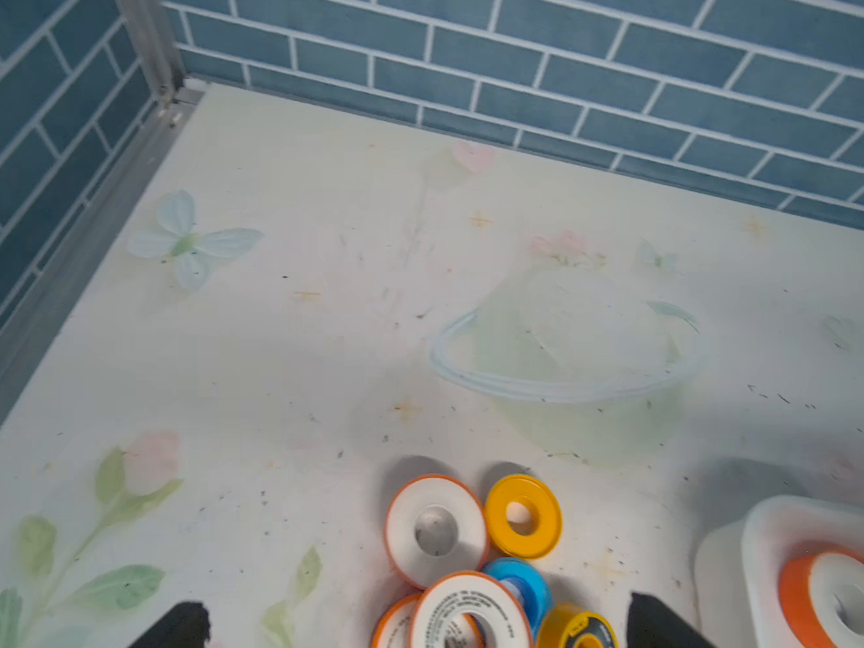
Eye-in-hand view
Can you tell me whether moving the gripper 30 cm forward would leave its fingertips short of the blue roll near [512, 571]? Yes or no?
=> No.
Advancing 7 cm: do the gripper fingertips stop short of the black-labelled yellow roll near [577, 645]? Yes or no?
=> Yes.
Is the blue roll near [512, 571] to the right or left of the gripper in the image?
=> right
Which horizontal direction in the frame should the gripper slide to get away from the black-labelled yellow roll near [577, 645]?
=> left
